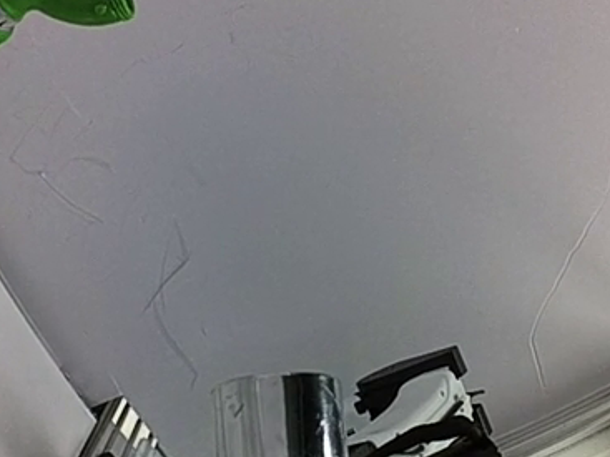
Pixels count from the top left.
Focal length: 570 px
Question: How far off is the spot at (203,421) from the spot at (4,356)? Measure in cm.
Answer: 27.9

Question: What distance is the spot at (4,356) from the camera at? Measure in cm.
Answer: 57.2

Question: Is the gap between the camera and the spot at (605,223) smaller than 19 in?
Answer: No.

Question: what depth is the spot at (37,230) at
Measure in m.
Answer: 0.639

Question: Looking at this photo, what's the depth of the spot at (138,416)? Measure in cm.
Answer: 72.1

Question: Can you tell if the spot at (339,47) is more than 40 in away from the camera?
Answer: No.

